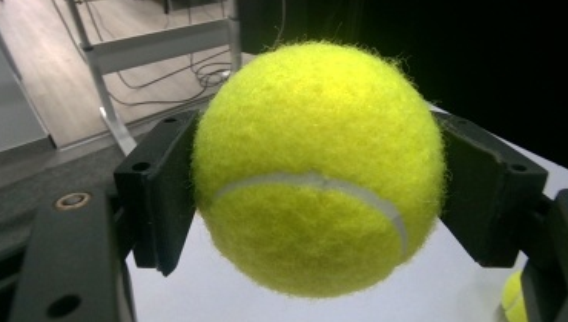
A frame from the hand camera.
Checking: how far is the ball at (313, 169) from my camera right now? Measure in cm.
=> Its depth is about 7 cm.
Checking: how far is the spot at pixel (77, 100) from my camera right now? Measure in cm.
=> Its depth is about 195 cm.
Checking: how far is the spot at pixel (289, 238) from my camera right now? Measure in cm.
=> Its depth is about 8 cm.
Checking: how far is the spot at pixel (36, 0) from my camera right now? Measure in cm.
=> Its depth is about 345 cm.
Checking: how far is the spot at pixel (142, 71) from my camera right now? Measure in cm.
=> Its depth is about 227 cm.
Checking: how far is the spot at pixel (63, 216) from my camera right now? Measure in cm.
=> Its depth is about 7 cm.
